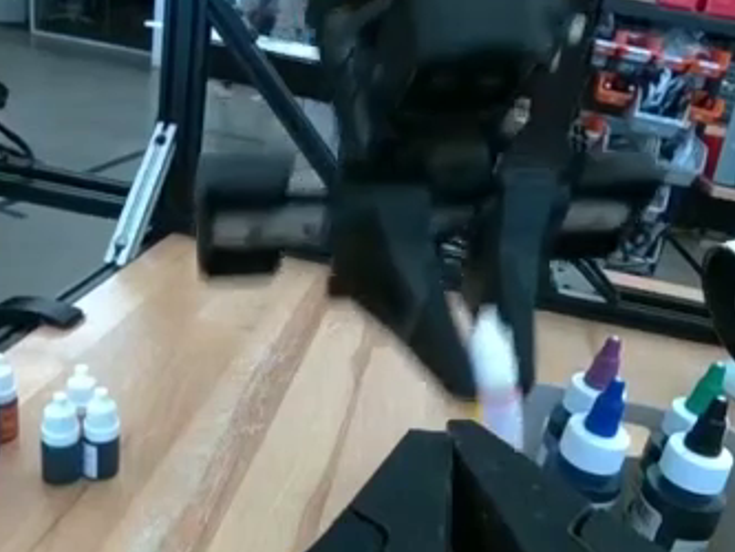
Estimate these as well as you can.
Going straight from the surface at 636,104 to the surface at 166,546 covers 2.13 metres.
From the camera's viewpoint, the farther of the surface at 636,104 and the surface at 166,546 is the surface at 636,104.
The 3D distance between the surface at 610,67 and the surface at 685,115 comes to 0.26 metres.
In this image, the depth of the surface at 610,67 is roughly 2.15 metres.
